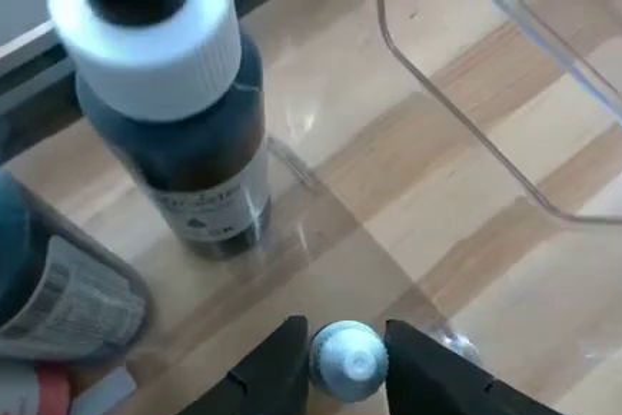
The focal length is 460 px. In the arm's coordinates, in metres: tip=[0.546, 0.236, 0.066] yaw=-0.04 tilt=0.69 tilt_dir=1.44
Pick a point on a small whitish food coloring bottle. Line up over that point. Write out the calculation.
Small whitish food coloring bottle: pixel (349, 357)
Spot straight below the gripper: (355, 342)
Gap right in the image ≈ -0.003 m
Gap up in the image ≈ -0.004 m
Image right, in the arm's axes = (cos(yaw), sin(yaw)) = (cos(-0.04), sin(-0.04)) = (0.999, -0.040)
Image up, in the arm's axes = (-sin(yaw), cos(yaw)) = (0.040, 0.999)
Move = gap right · image right + gap up · image up = -0.003 · (0.999, -0.040) + (-0.004) · (0.040, 0.999) = (-0.003, -0.004) m
Goal = tip + move = (0.546, 0.236) + (-0.003, -0.004) = (0.543, 0.232) m
Distance to move = √((-0.003)² + (-0.004)²) = 0.005 m
Lined up before moving (within 0.02 m)? 0.005 < 0.02, so yes
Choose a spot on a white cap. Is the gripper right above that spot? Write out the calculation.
White cap: pixel (169, 69)
Spot straight below the gripper: (355, 342)
Gap right in the image ≈ -0.036 m
Gap up in the image ≈ 0.037 m
Image right, in the arm's axes = (cos(yaw), sin(yaw)) = (cos(-0.04), sin(-0.04)) = (0.999, -0.040)
Image up, in the arm's axes = (-sin(yaw), cos(yaw)) = (0.040, 0.999)
Move = gap right · image right + gap up · image up = -0.036 · (0.999, -0.040) + 0.037 · (0.040, 0.999) = (-0.034, 0.038) m
Goal = tip + move = (0.546, 0.236) + (-0.034, 0.038) = (0.512, 0.274) m
Distance to move = √((-0.034)² + 0.038²) = 0.051 m
Lined up (within 0.02 m)? 0.051 ≥ 0.02, so no
